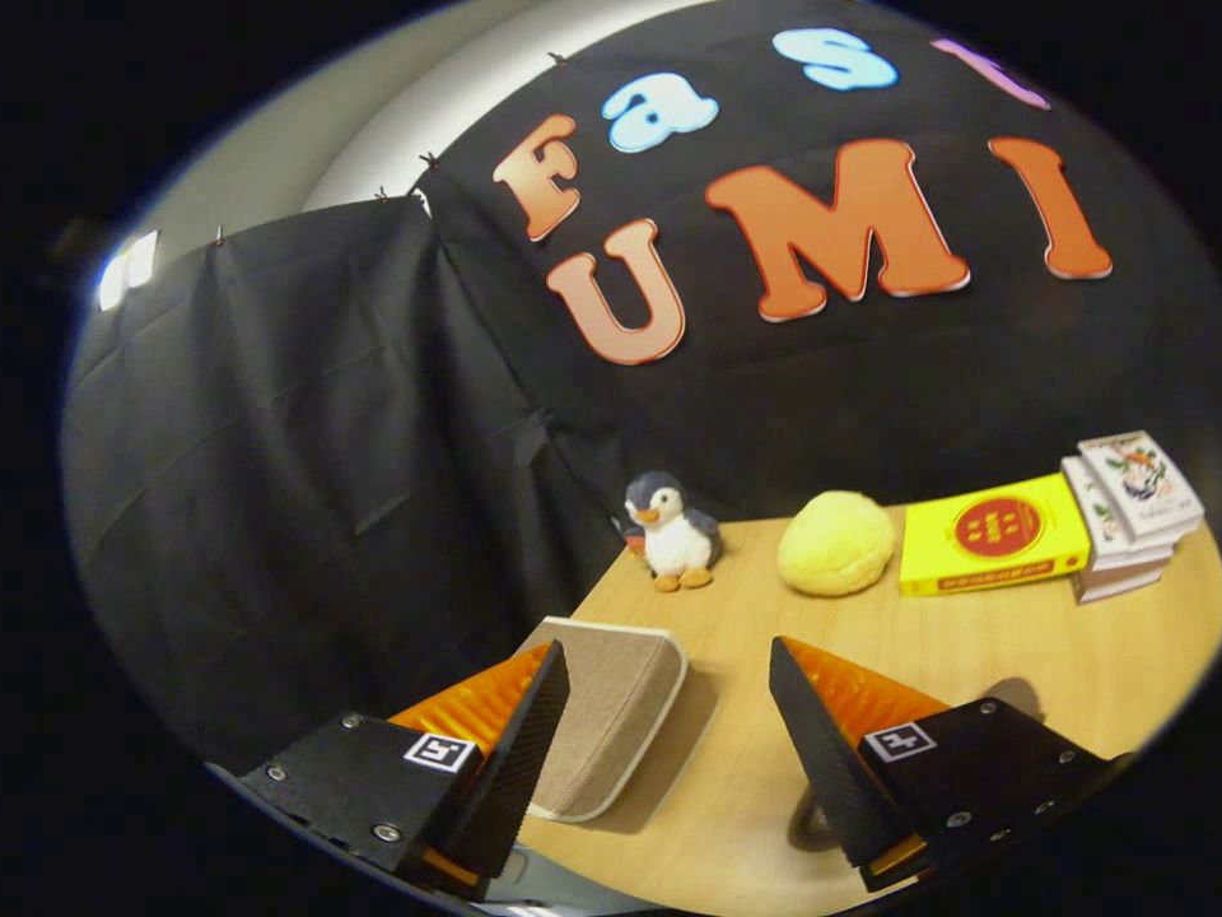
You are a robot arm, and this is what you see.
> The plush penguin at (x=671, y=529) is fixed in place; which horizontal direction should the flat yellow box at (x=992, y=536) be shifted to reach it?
left
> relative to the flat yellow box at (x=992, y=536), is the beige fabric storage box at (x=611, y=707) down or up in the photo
down
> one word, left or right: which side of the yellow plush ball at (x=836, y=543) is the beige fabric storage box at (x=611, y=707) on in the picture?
left
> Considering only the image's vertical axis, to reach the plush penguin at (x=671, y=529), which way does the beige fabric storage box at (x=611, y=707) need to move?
up
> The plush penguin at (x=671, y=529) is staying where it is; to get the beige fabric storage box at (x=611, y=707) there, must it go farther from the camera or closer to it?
farther
